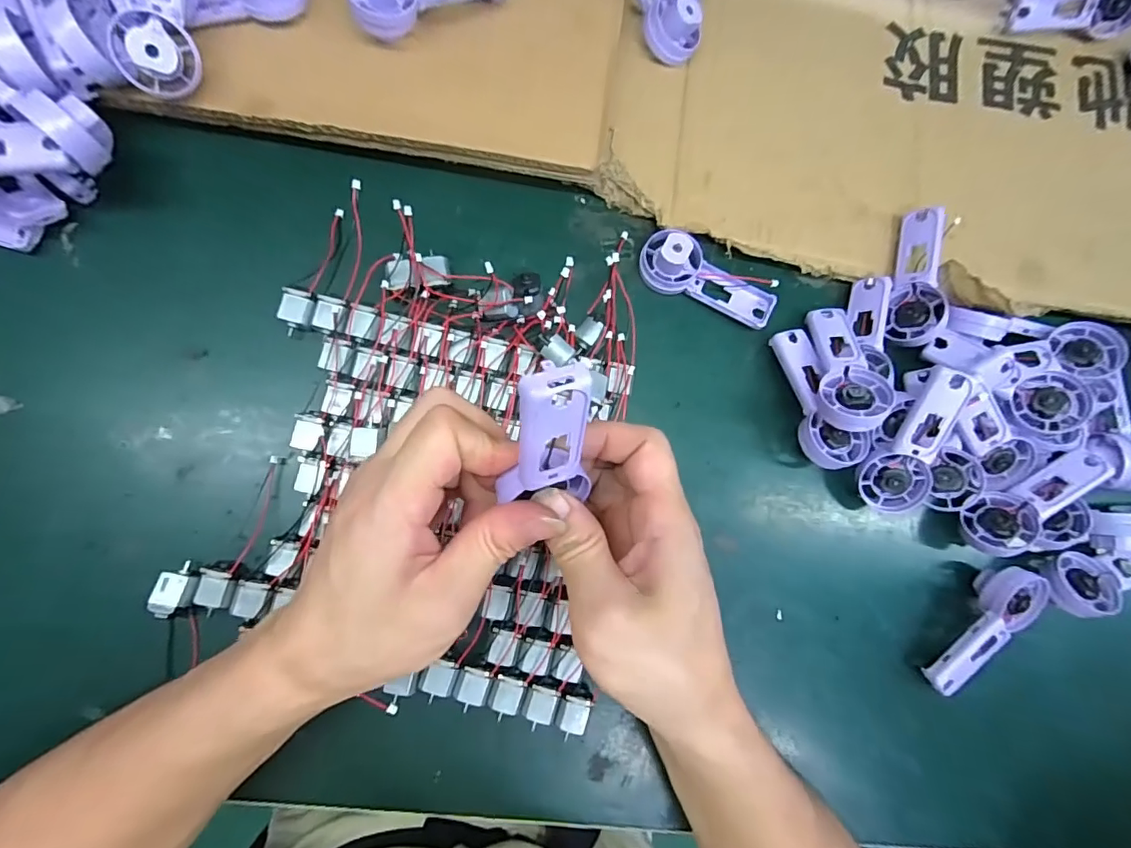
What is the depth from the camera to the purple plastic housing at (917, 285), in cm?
34.0
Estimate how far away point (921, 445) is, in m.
0.305
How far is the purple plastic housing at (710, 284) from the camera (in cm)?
33.4
